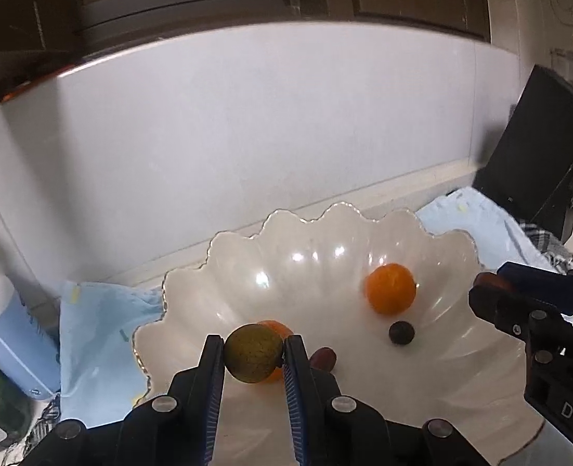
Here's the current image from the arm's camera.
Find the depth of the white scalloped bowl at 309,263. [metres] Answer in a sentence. The image puts the white scalloped bowl at 309,263 at a depth of 0.300 metres.
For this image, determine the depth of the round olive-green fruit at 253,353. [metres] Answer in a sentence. Measured from the camera, the round olive-green fruit at 253,353 is 0.105 metres away.
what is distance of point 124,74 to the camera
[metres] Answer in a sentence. The distance between the lens and point 124,74 is 0.196 metres.
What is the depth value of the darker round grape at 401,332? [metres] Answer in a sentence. The estimated depth of the darker round grape at 401,332 from the camera is 0.237 metres.
